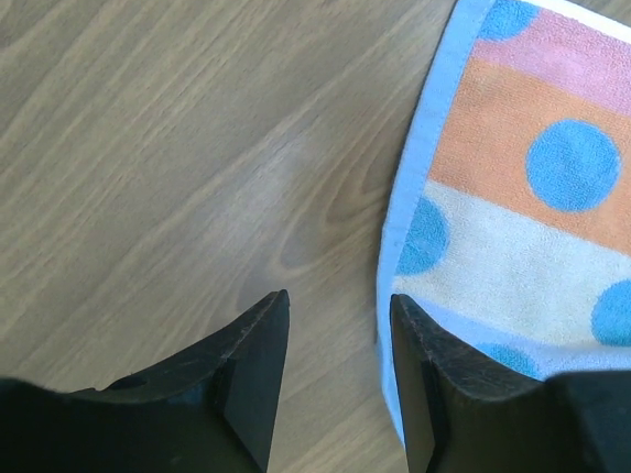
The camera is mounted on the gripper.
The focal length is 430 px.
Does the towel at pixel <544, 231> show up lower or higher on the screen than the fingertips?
higher
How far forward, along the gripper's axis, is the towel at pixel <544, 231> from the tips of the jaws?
2.7in
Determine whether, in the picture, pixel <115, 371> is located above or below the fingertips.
below
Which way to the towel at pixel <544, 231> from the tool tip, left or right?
right
